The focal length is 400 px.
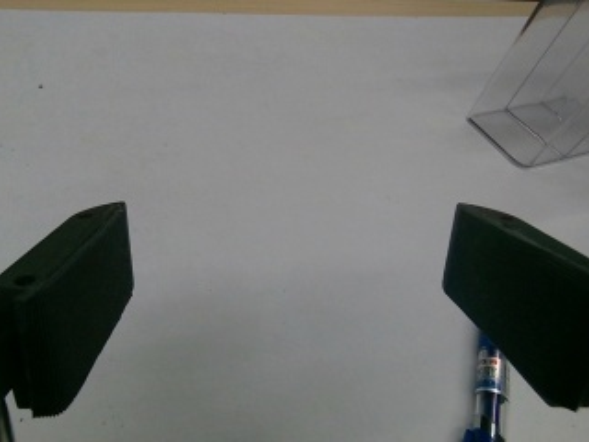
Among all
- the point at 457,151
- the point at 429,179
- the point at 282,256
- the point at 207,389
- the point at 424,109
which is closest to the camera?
the point at 207,389

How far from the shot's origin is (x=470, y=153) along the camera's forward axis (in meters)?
0.282

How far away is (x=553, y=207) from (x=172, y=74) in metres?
0.266

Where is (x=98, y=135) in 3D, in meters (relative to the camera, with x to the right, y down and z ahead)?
(-0.115, -0.050, 0.224)

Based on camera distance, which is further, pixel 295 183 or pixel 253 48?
pixel 253 48

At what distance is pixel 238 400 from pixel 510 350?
9.9 cm

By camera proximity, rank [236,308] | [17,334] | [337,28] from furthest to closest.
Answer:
[337,28] → [236,308] → [17,334]

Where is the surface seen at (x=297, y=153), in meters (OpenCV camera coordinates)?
(0.001, -0.041, 0.248)

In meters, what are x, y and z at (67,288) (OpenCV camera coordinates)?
(-0.041, 0.012, 0.068)

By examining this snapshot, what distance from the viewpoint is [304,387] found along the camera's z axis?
0.158 meters

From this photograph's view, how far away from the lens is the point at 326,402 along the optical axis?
15.6 centimetres

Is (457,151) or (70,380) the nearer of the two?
(70,380)

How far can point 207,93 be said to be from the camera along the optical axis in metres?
0.271

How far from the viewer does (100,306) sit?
0.081m

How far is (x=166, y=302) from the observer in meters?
0.168

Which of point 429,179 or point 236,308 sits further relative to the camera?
point 429,179

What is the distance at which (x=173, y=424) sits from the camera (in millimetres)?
140

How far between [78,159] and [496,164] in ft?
0.860

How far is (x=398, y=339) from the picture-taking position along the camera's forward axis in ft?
0.590

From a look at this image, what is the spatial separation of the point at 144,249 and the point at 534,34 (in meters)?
0.248

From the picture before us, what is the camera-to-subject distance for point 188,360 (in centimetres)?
15.5

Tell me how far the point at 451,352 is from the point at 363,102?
0.619 feet

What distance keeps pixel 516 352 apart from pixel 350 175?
0.166 m
